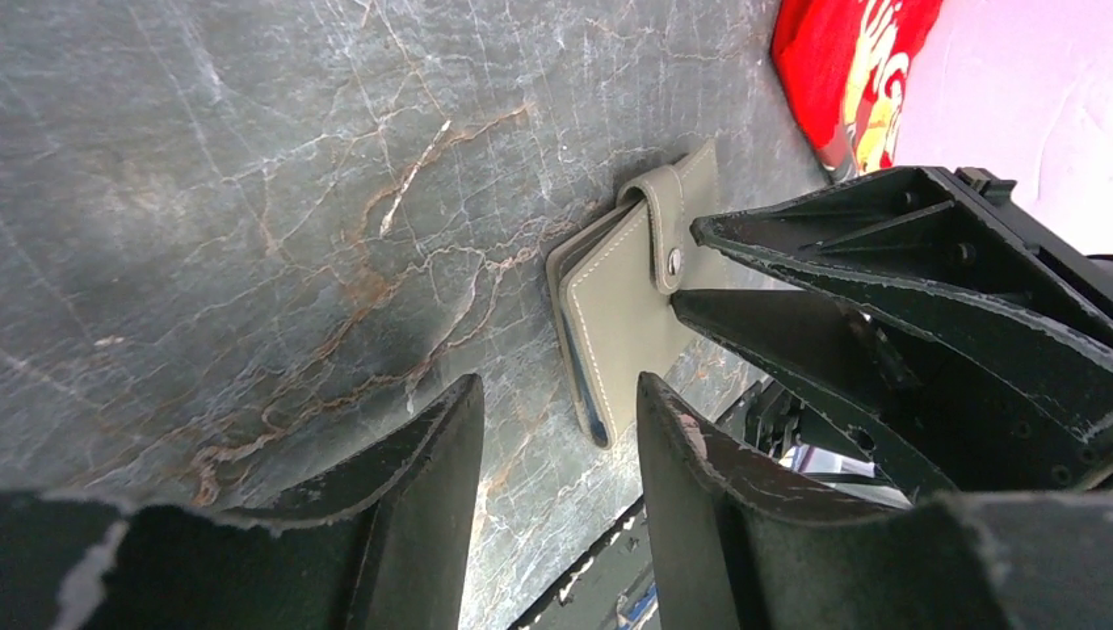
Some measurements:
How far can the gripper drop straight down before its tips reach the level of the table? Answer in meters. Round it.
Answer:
0.03
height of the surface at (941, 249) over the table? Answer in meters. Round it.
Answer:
0.10
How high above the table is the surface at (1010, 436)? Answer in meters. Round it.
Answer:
0.13
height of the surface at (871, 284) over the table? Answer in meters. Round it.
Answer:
0.08
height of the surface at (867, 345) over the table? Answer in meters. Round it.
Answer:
0.08
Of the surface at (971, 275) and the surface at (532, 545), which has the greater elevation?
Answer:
surface at (971, 275)
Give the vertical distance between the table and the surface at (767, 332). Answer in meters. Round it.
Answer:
0.05
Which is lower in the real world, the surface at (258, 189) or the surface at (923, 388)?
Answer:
surface at (258, 189)
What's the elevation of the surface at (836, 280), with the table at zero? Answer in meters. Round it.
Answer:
0.07
